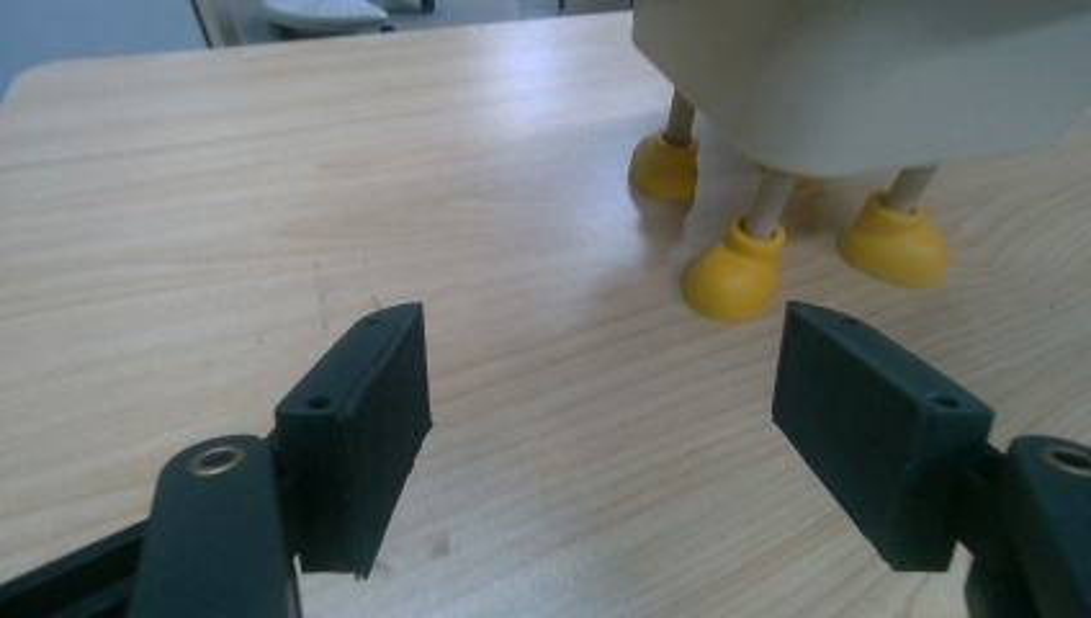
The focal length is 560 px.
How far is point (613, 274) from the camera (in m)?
0.254
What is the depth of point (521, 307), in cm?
23.5
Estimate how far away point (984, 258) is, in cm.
28.1
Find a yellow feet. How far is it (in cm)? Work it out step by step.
Pixel: (734, 276)
Edges: (725, 321), (739, 219)
Span in pixels = √((739 − 725)² + (321 − 219)²) = 103 px
True span ≈ 4.4 cm
Distance from the camera = focal length × true span / span in pixels = 560 × 4.4 / 103 = 23.9 cm
